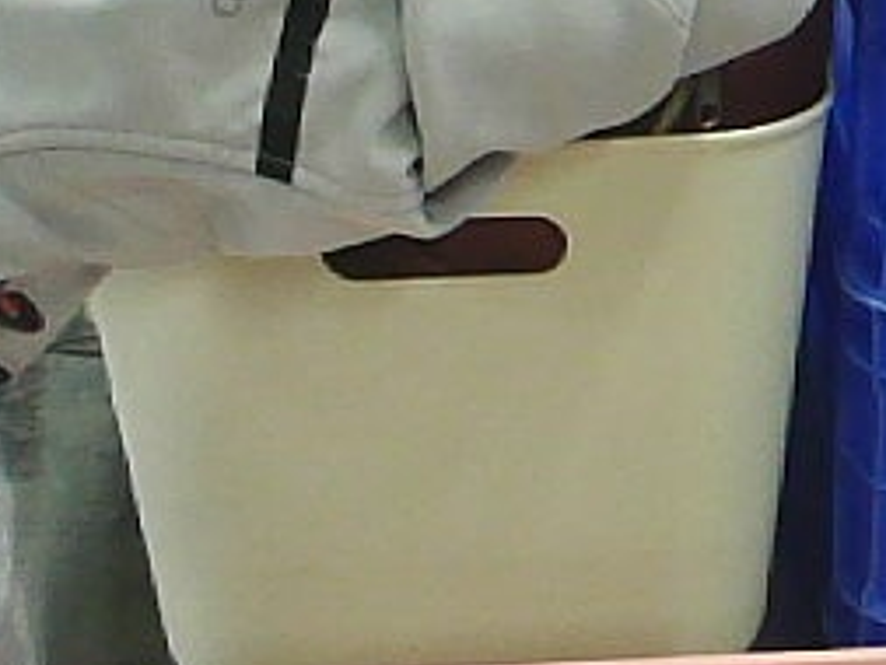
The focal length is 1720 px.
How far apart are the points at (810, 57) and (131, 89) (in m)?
0.237
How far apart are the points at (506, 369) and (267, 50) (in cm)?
17.3
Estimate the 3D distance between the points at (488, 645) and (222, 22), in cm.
28.2
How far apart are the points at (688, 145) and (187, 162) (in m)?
0.168
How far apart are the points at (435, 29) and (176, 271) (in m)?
0.166
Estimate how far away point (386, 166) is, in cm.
43.3
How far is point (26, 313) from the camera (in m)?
0.474
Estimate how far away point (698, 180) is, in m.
0.541
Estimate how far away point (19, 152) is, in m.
0.438
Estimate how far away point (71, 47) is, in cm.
42.3
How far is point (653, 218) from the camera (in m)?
0.547
